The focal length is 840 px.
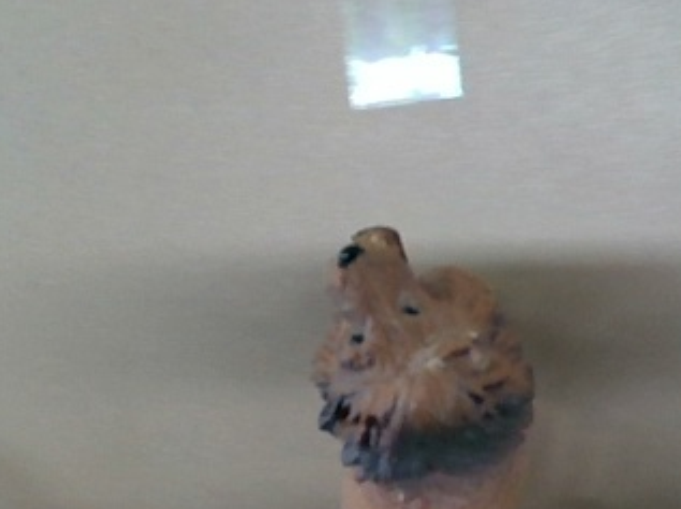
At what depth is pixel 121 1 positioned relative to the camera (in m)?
0.20

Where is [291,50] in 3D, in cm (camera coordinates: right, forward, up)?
(-1.0, 19.2, 4.6)

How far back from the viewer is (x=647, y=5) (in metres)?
0.17

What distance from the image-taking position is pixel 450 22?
183 millimetres

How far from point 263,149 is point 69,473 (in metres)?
0.09

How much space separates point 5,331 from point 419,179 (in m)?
0.11

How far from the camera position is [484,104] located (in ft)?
0.60

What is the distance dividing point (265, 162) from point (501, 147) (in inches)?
2.13

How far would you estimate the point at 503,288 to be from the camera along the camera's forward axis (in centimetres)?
18.5

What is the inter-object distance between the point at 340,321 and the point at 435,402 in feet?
0.06

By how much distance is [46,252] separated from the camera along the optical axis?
0.694 ft

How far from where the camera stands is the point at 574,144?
7.03 inches

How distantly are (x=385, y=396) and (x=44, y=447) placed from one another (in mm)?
133

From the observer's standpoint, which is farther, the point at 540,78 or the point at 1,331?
the point at 1,331

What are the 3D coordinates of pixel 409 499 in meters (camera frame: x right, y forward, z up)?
(0.010, 0.121, -0.036)

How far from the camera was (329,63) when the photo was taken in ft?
0.62

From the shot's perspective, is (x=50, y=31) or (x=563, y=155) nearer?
(x=563, y=155)

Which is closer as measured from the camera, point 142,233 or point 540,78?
point 540,78

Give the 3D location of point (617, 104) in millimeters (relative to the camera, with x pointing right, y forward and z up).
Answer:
(60, 175, 33)

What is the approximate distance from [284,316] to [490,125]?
0.07 m

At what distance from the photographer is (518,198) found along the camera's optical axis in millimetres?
183
